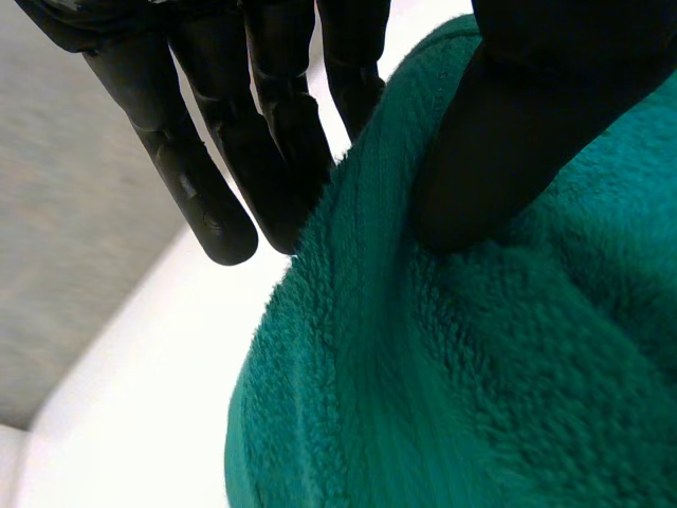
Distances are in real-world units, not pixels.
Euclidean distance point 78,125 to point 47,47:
8.7 cm
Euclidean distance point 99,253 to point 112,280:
4.3 cm
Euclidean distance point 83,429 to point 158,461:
19.1 cm
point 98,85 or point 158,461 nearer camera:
point 158,461
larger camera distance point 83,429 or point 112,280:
point 112,280
